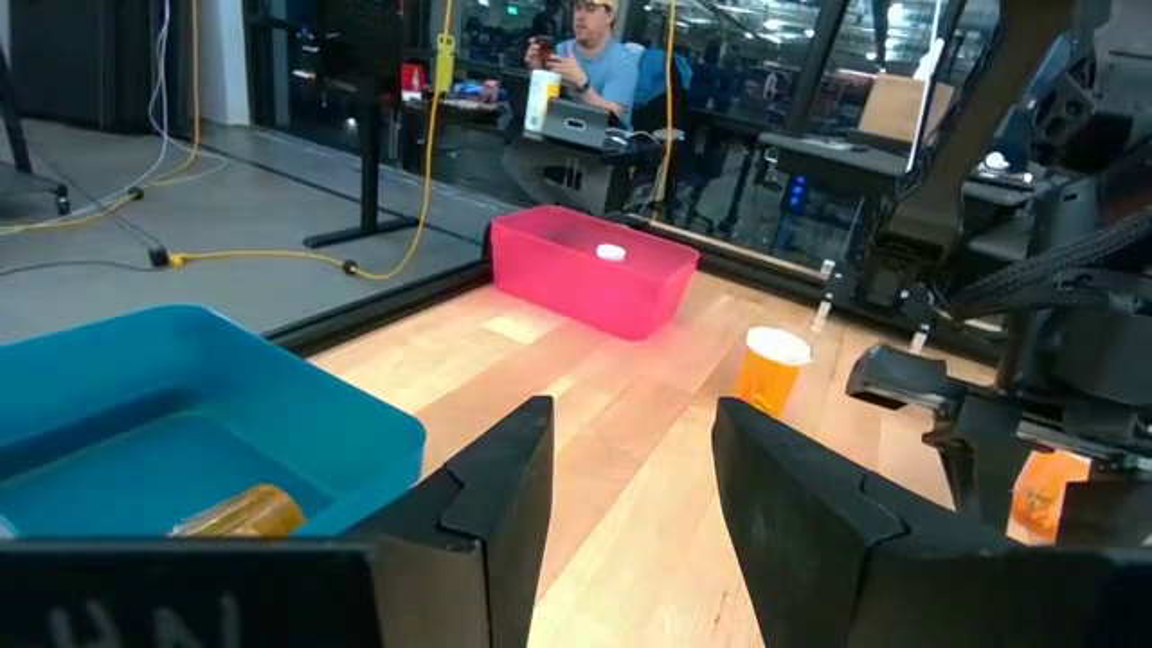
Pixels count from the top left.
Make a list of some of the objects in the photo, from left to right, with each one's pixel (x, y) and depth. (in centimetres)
1. teal plastic bin: [141, 423]; 31.6 cm
2. laptop: [517, 85]; 244.2 cm
3. pink plastic bin: [546, 256]; 54.8 cm
4. laptop: [566, 121]; 217.5 cm
5. white bottle cap: [607, 251]; 61.2 cm
6. white bottle cap: [780, 346]; 42.2 cm

